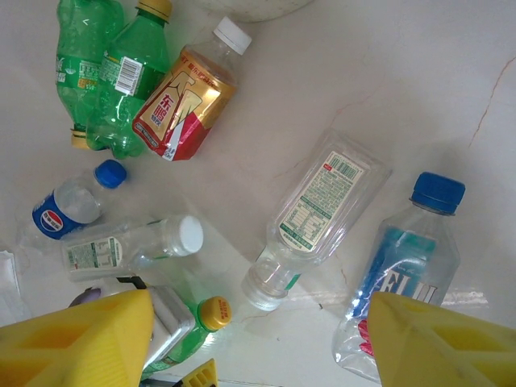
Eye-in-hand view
From the viewpoint of someone looking back toward the camera, is the white cap at (226, 31) left of the crushed green bottle at (90, 23)? Answer: yes
If this picture were rotated 180 degrees, would the crushed green bottle at (90, 23) end up to the right or left of the white cap at (226, 31)? Answer: right
